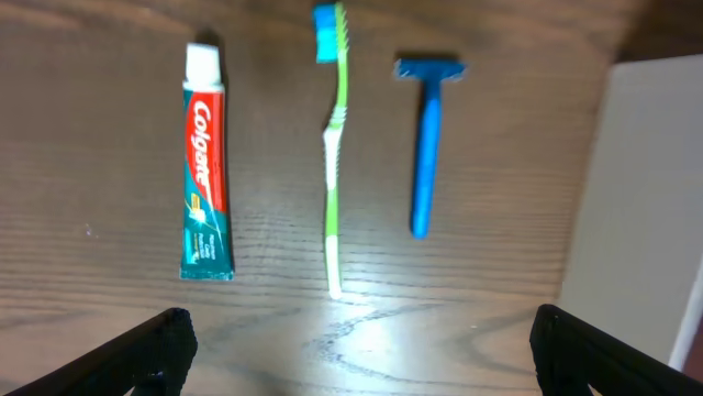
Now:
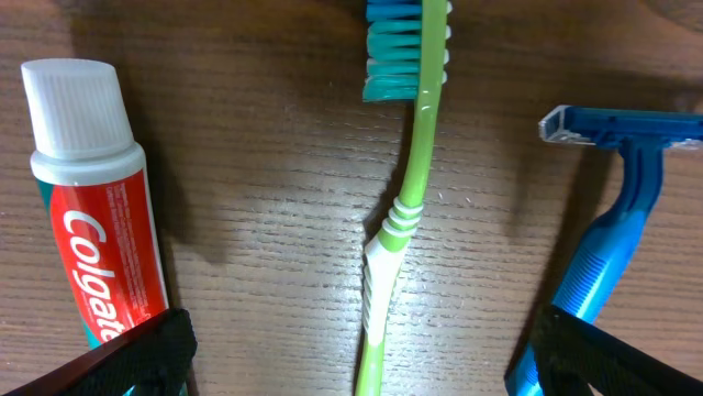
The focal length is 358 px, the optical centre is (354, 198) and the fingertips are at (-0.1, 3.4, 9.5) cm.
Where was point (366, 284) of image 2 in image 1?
[323, 150]
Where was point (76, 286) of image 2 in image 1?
[191, 144]
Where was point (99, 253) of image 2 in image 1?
[206, 126]
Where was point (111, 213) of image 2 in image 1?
[213, 107]
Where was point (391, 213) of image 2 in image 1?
[333, 114]
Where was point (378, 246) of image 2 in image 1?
[328, 129]
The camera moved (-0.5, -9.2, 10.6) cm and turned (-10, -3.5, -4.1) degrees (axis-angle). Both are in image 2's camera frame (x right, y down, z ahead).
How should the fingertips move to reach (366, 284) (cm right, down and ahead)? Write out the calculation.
In image 1: (323, 150)
Lens distortion: small
Without the rotation = (323, 150) rotated by (10, 3.5, 4.1) degrees = (350, 83)
Shift in y = 83 − 284 = -201 px
Pixels from centre = 83 − 198 = -115 px
Depth = (focal length × move down − pixels from centre × move ahead) / shift = (358 × (-9.2) − (-115) × 10.6) / (-201) = (-3293.6 − (-1219)) / (-201) = -2074.6 / (-201) = 10.3 cm
Right of the camera = (x − centre x) × depth / focal length = (366 − 354) × 10.3 / 358 = 0.3 cm
Down from the camera = (y − centre y) × depth / focal length = (284 − 198) × 10.3 / 358 = 2.5 cm
From the fingertips = (right, down, depth) − fingertips = (0.3, 2.5, 10.3) − (-0.1, 3.4, 9.5) = (0.4, -0.9, 0.8) cm
Between the fingers? maybe
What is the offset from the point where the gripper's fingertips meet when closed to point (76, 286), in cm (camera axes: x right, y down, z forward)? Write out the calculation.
In image 1: (191, 144)
Lens distortion: small
Without the rotation = (191, 144) rotated by (10, 3.5, 4.1) degrees = (217, 69)
Shift in y = 69 − 286 = -217 px
Pixels from centre = 69 − 198 = -129 px
Depth = (focal length × move down − pixels from centre × move ahead) / shift = (358 × (-9.2) − (-129) × 10.6) / (-217) = (-3293.6 − (-1367.4)) / (-217) = -1926.2 / (-217) = 8.9 cm
Right of the camera = (x − centre x) × depth / focal length = (76 − 354) × 8.9 / 358 = -6.9 cm
Down from the camera = (y − centre y) × depth / focal length = (286 − 198) × 8.9 / 358 = 2.2 cm
From the fingertips = (right, down, depth) − fingertips = (-6.9, 2.2, 8.9) − (-0.1, 3.4, 9.5) = (-6.8, -1.2, -0.6) cm
Between the fingers? no
